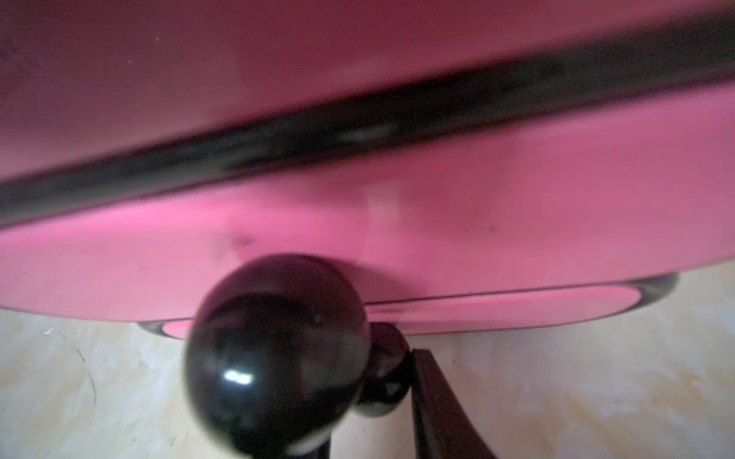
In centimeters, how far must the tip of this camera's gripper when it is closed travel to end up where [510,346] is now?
7.0

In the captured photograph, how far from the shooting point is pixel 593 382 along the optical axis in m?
0.11

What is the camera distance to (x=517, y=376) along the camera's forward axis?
11.4 cm

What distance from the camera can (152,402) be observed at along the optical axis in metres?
0.15

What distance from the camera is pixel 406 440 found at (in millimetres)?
113

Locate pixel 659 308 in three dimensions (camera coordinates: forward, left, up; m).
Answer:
(0.113, -0.127, -0.034)

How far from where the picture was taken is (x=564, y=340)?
0.380 feet

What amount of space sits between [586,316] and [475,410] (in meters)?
0.06

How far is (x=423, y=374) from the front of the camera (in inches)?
3.30

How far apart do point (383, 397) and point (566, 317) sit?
0.08m

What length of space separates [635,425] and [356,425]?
0.363ft

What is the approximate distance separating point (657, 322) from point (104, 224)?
0.621 feet

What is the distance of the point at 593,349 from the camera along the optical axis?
0.11 metres

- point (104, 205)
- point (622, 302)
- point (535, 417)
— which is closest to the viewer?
point (104, 205)

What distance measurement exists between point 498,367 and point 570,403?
0.090 feet

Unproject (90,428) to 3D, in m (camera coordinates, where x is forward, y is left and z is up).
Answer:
(0.154, 0.167, -0.113)

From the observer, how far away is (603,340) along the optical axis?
11.2cm

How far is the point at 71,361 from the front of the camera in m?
0.18

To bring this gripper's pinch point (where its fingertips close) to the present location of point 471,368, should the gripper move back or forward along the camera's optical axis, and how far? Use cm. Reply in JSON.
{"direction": "forward", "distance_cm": 2.4}

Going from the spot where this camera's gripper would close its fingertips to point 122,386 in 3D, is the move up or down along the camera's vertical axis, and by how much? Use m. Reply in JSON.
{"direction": "down", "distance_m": 0.044}

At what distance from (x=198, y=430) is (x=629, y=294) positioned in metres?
0.20

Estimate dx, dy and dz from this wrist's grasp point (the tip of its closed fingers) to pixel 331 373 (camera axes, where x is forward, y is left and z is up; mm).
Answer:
(-45, 8, 24)

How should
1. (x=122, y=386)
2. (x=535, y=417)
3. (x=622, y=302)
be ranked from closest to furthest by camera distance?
(x=622, y=302), (x=535, y=417), (x=122, y=386)

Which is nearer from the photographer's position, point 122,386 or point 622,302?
point 622,302

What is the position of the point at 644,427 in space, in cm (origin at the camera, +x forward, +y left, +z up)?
(9.7, -10.4, -7.1)

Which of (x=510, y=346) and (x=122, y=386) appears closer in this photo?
(x=510, y=346)
